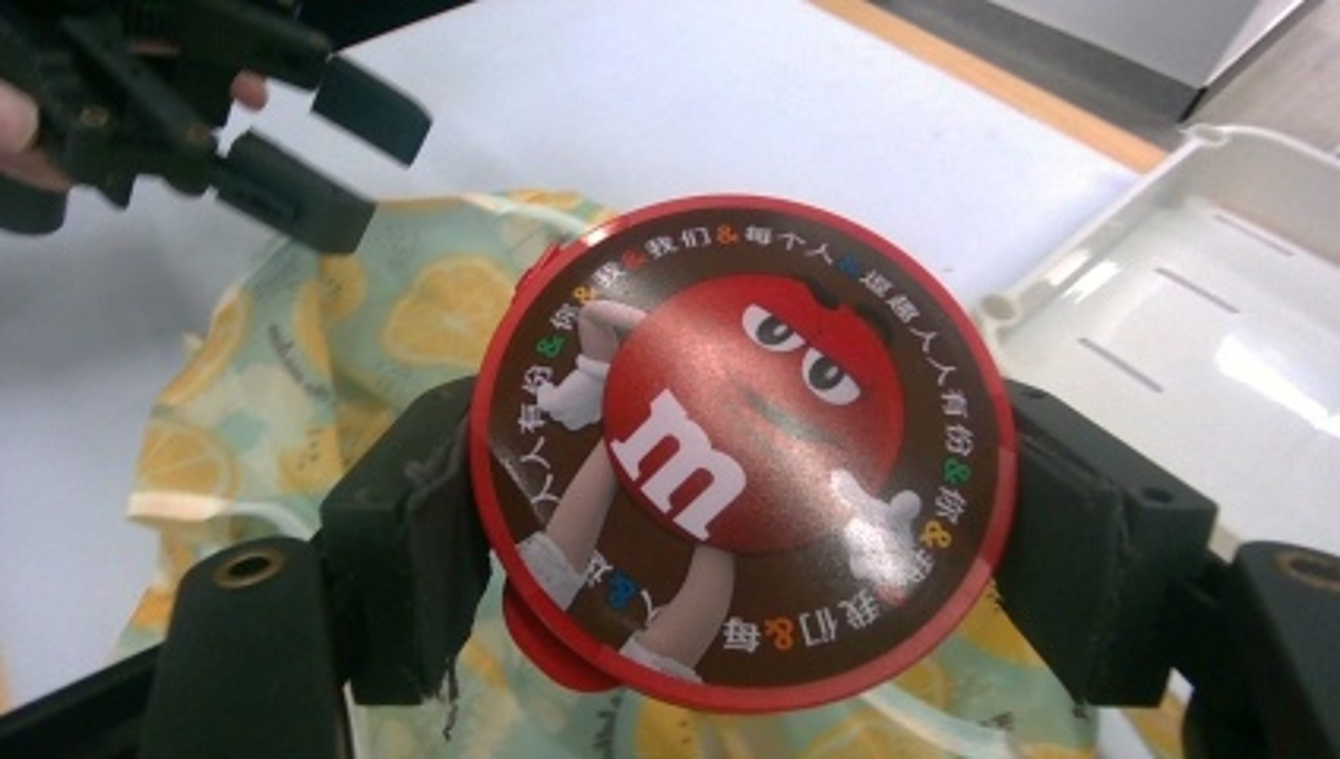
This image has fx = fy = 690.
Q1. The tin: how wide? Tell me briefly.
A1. Around 0.063 metres, I'd say.

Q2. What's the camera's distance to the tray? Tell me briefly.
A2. About 0.289 metres.

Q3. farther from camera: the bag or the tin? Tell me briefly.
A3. Probably the bag.

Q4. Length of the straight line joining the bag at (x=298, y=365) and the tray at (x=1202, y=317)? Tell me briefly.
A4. Just about 0.352 metres.

